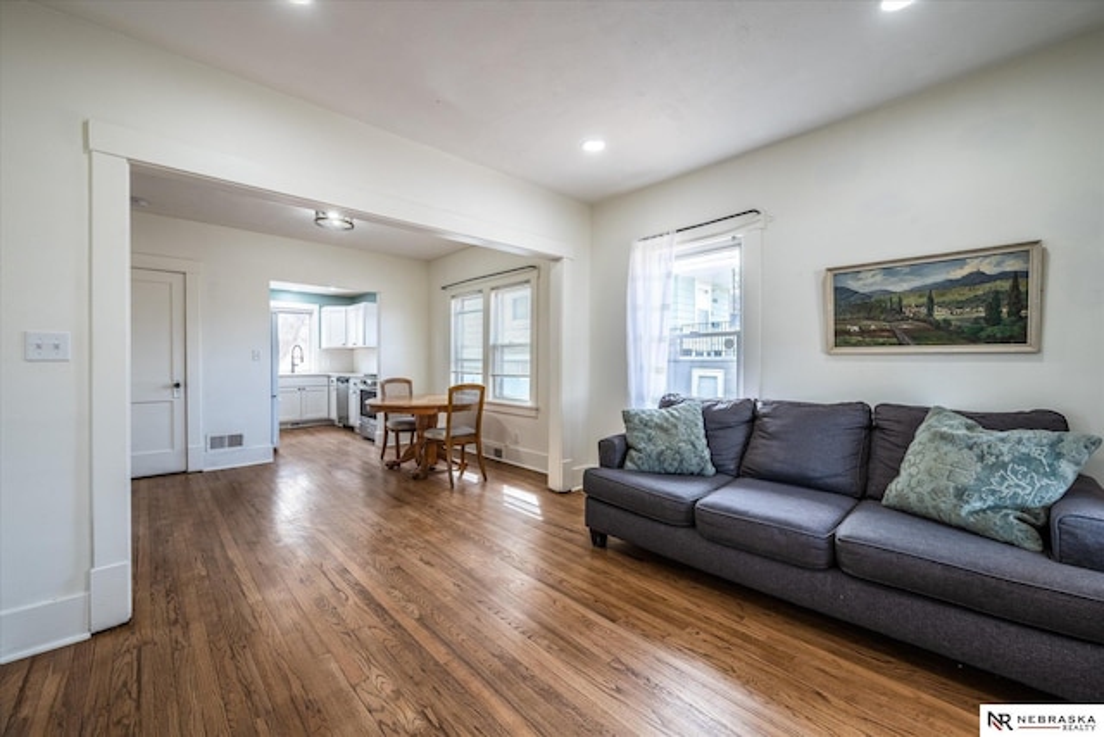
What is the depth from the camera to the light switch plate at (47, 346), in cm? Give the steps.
Edges: (23, 346), (70, 346)
Physical size across the view ≈ 19.9 cm
Apparent size = 70 - 23 = 47 px
Focal length ≈ 440 px
Distance from the camera = focal length × physical size / apparent size = 440 × 19.9 / 47 = 186.3 cm
